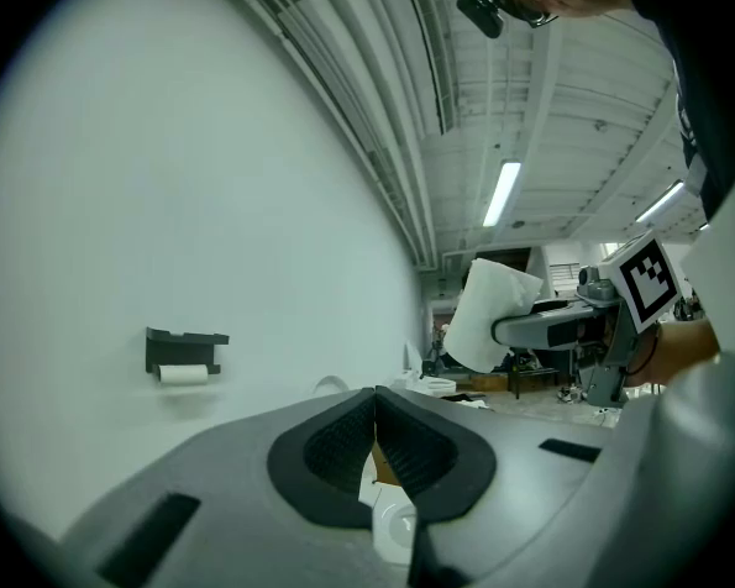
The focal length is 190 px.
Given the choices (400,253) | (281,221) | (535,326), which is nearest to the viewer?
(535,326)

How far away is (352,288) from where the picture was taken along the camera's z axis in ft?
3.878

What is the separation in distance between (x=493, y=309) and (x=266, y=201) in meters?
0.738

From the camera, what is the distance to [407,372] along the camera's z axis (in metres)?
1.704

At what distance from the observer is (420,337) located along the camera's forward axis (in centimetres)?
363.8

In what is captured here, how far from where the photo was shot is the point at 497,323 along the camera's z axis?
164 millimetres

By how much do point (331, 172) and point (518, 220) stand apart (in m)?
3.096

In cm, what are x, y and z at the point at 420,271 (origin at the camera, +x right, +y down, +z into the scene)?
(125.8, -54.3, 431.0)

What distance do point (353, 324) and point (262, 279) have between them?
2.267 ft

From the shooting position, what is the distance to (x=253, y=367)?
513 mm

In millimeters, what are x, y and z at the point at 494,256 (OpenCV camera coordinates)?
(2688, -800, 3473)

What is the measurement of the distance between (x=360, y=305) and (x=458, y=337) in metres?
1.081

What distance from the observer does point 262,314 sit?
56.7 cm

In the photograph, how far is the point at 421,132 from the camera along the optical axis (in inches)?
46.35

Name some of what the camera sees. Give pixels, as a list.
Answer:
- holder (187, 344)
- old roll (184, 376)

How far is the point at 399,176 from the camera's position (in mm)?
1573

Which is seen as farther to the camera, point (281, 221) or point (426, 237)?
point (426, 237)

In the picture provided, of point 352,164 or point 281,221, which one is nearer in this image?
point 281,221
